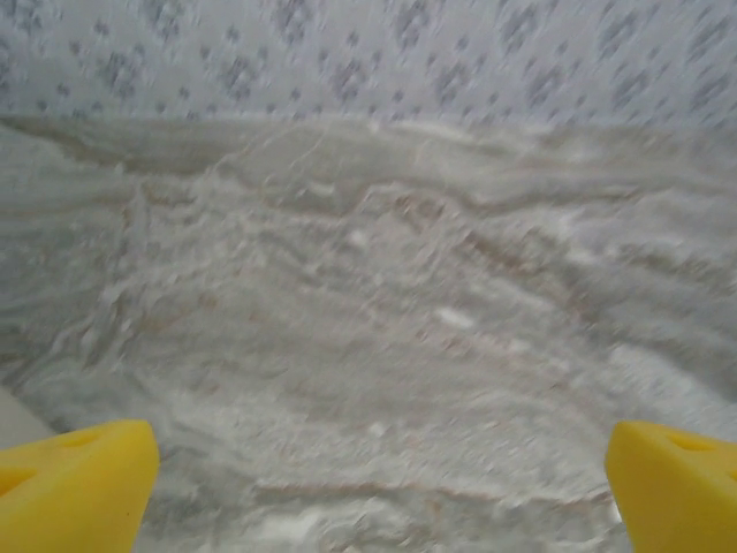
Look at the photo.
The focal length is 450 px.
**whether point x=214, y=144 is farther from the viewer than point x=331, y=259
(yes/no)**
yes

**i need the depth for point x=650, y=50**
approx. 20.0 in

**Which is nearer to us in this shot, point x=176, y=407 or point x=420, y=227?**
point x=176, y=407

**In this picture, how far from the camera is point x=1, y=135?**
approx. 17.0 in

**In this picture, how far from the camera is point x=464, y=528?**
approx. 11.4 in

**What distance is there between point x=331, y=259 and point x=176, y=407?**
approx. 6.6 in

